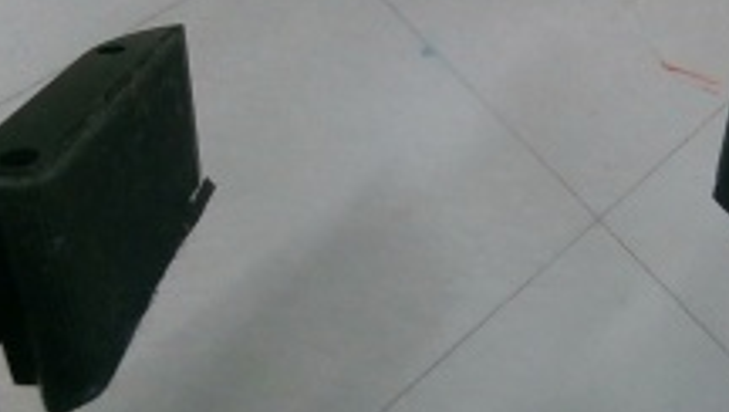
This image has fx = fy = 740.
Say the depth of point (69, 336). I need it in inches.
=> 3.2
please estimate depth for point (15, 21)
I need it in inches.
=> 6.1
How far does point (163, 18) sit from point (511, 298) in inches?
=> 3.7
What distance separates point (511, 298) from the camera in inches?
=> 5.3
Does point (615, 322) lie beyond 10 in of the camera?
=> No.
